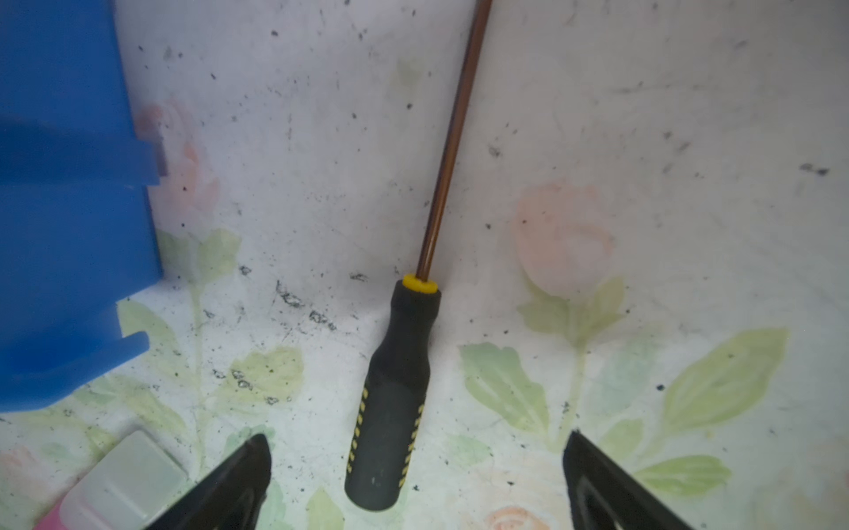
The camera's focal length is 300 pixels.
Looking at this image, would you say the blue bin located at column 78, row 238 sits more than 200 millimeters from the gripper's fingertips in a direct line?
Answer: No
Which way across the photo must the screwdriver located at column 399, row 367 be dragged so that it reaches the blue bin located at column 78, row 238? Answer right or left.
Answer: left
Where is the screwdriver located at column 399, row 367 vertically in the frame compared to the blue bin located at column 78, row 238, up or down?
Answer: down
Would 53 millimeters of travel straight ahead put the fingertips further forward than the screwdriver located at column 399, row 367?
Answer: Yes
